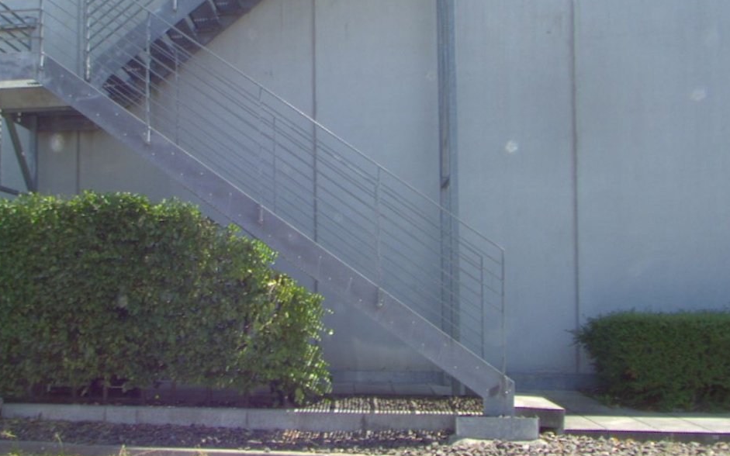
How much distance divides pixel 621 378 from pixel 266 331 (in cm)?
358

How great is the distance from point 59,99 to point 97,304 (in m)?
2.49

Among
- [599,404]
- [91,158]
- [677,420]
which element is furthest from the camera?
[91,158]

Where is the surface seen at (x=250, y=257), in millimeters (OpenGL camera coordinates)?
(-992, -244, -6523)

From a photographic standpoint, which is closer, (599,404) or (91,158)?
(599,404)

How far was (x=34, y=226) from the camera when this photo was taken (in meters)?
6.46

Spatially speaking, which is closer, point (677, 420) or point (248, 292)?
point (248, 292)

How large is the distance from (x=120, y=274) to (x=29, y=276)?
863mm

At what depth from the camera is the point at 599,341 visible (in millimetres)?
8326

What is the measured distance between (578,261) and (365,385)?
8.82 feet

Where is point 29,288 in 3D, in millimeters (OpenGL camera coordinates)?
(-3005, -519, -6432)

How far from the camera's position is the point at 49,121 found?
348 inches

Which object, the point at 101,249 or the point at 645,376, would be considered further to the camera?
the point at 645,376

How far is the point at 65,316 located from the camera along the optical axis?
6.70 metres

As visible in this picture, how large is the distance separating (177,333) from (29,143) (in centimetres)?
389

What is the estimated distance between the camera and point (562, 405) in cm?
793

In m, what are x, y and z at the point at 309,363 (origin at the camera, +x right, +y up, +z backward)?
(-0.50, -1.14, -6.67)

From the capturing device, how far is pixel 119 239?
256 inches

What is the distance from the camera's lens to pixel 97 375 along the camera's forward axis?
6.53 meters

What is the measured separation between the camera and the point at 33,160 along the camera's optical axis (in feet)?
28.5

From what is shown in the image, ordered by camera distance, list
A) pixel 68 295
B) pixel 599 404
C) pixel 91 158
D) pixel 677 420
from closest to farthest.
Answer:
pixel 68 295 < pixel 677 420 < pixel 599 404 < pixel 91 158

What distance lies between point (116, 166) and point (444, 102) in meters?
3.87

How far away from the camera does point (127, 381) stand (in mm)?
6883
